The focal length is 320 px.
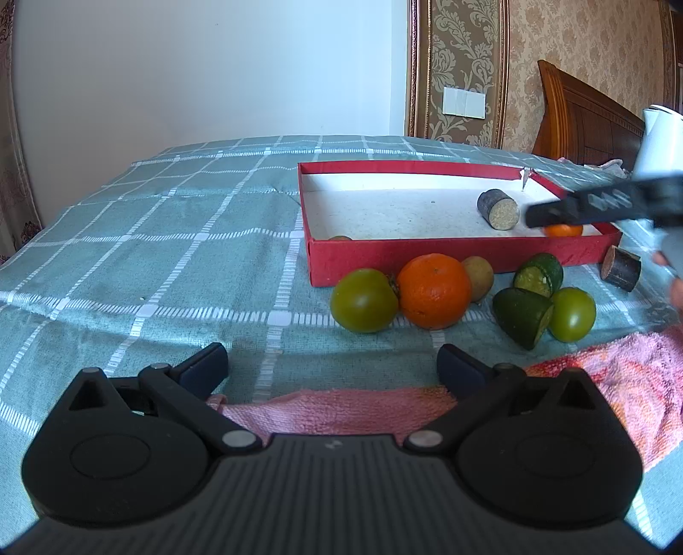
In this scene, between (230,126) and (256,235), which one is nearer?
(256,235)

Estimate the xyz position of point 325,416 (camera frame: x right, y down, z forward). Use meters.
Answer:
(-0.003, 0.055, 0.113)

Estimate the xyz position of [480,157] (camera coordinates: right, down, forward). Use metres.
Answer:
(0.291, -0.225, 0.556)

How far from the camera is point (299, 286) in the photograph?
20.6 cm

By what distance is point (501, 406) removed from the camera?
0.073m

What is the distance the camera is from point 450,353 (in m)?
0.122

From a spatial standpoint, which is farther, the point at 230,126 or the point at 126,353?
the point at 230,126

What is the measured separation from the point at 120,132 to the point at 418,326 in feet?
3.130

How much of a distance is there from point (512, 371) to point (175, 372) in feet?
0.369

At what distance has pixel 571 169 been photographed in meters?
0.607

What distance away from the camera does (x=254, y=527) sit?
0.036 meters

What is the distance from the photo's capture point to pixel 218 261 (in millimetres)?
232

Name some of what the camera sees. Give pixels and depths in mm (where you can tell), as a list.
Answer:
- brown fruit (479, 278): 182 mm
- green tomato (364, 306): 156 mm
- teal checked cloth (150, 256): 239 mm
- pink towel (634, 391)
- wooden headboard (584, 115): 930 mm
- red box (413, 249): 191 mm

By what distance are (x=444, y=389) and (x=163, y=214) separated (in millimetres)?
318

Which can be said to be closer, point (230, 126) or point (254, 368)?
point (254, 368)

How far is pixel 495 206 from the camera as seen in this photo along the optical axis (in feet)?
0.875

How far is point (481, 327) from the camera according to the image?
0.171 metres

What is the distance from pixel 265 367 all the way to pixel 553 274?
7.37 inches
